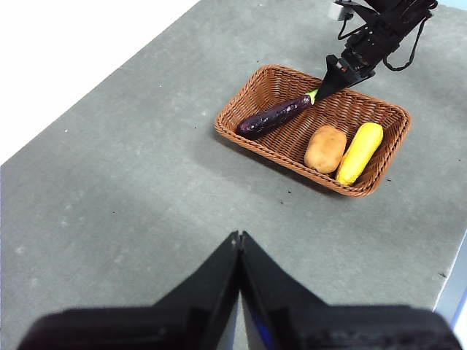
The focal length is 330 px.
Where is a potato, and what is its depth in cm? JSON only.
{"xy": [326, 145], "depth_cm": 55.0}
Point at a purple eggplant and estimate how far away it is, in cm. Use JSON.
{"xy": [257, 125], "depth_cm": 59.6}
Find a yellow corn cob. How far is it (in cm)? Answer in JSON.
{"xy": [367, 140], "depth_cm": 54.0}
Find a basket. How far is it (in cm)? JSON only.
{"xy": [274, 84], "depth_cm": 67.8}
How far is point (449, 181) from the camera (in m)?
0.543
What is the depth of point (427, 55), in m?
0.704
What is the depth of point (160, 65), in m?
0.804
